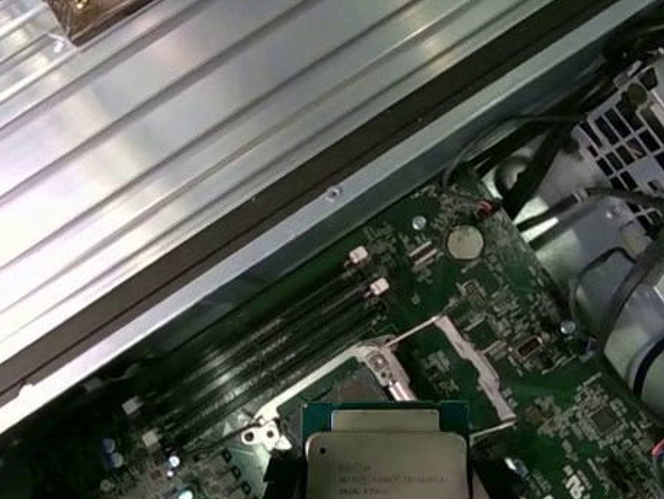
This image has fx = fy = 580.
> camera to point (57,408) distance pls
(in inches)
Approximately 10.8in.
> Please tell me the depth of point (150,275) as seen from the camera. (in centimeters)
Approximately 18.5cm.
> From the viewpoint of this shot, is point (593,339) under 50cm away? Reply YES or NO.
YES.
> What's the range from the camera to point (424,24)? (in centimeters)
Approximately 36.4cm.
